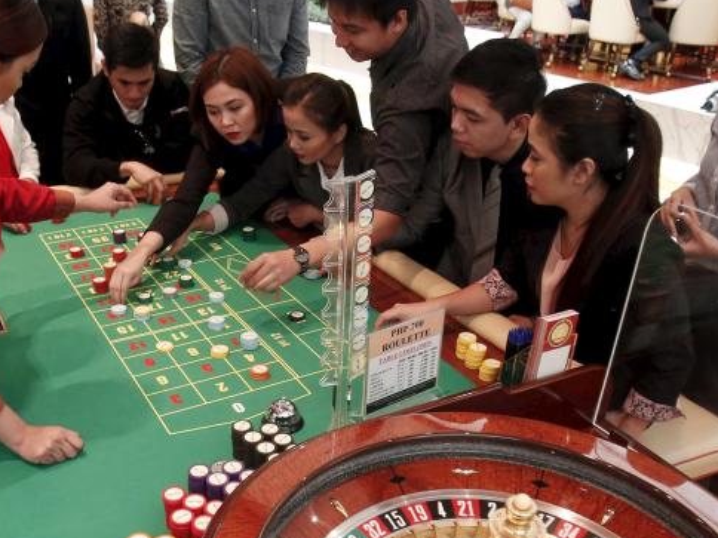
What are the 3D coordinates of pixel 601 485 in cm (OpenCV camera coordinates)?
(33, 30, 107)

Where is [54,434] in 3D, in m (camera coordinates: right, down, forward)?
(-0.54, 0.30, 1.41)

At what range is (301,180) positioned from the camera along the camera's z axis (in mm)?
2470

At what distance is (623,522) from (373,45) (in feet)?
5.08

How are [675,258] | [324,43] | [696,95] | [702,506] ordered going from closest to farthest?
[702,506] → [675,258] → [696,95] → [324,43]

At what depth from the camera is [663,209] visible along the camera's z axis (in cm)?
134

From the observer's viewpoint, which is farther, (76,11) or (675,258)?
(76,11)

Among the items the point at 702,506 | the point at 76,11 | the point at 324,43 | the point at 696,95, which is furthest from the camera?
the point at 324,43

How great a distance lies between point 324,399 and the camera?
1599 mm

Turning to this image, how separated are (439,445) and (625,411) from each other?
44 centimetres

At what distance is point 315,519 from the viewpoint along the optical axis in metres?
1.00

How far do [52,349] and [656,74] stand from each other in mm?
7652

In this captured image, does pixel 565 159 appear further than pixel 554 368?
Yes

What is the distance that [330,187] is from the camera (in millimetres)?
1183

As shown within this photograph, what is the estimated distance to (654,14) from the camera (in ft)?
32.4

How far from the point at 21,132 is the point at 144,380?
189 cm

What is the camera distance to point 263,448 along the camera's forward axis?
4.30ft

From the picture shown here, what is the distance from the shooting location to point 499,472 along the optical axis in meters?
1.10

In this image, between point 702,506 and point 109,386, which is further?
point 109,386

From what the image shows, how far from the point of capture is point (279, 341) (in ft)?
6.00

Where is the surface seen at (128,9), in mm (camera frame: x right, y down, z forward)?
(-1262, -1410, 4521)

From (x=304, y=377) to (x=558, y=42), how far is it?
803 centimetres

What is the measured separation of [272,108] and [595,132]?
1197 mm
